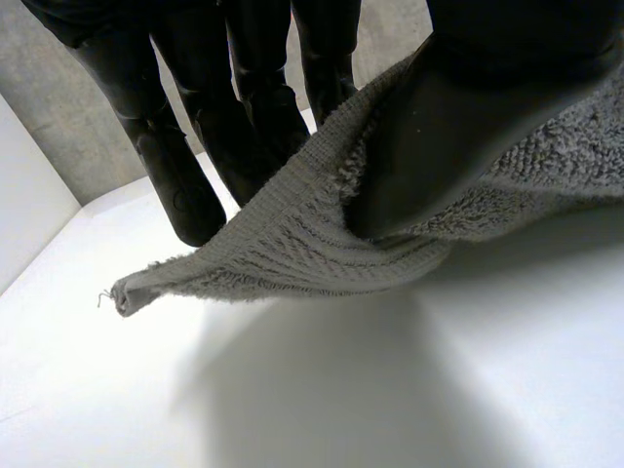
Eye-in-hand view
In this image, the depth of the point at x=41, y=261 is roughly 0.462 m.
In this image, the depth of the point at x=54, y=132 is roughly 0.633 m.
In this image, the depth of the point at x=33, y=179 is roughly 0.573 m.
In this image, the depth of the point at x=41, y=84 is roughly 0.602 m.
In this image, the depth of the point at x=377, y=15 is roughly 0.666 m.
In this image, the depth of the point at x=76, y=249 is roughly 0.461 m.
